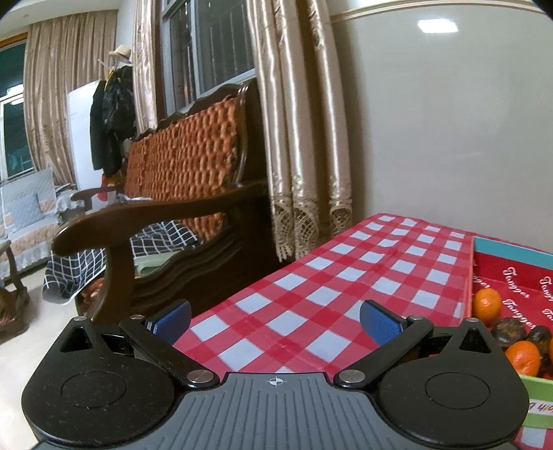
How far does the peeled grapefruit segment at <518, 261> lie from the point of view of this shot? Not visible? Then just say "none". none
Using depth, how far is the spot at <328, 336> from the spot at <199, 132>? 85.0 cm.
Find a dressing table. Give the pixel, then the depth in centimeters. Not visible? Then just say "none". none
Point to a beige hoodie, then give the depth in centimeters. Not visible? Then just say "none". none
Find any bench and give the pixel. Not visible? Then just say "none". <239, 236>
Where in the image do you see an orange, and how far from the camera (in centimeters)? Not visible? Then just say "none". <487, 302>, 19.2 cm
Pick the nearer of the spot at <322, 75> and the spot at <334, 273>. The spot at <334, 273>.
